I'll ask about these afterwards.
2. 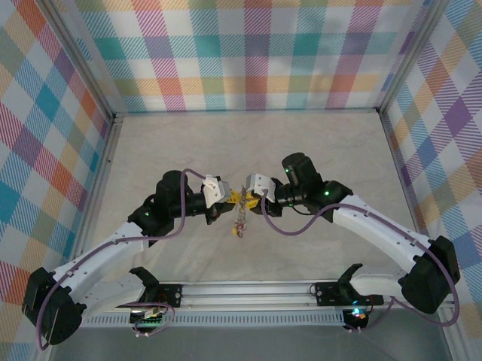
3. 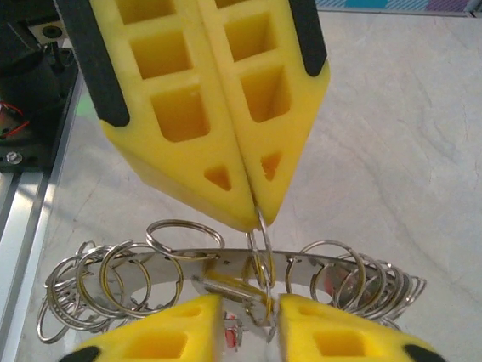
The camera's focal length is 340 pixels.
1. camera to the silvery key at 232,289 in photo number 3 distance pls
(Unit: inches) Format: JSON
{"result_in": 4.1}
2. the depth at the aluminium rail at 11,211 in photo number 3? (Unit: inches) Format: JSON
{"result_in": 13.0}
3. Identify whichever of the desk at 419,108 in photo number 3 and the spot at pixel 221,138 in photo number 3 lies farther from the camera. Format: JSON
{"result": "desk at 419,108 in photo number 3"}
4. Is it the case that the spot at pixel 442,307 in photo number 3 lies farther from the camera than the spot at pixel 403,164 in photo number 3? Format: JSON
{"result": false}
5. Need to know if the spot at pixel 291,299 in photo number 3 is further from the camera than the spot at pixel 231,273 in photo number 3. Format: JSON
{"result": false}
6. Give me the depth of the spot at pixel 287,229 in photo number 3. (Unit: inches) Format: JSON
{"result_in": 13.5}
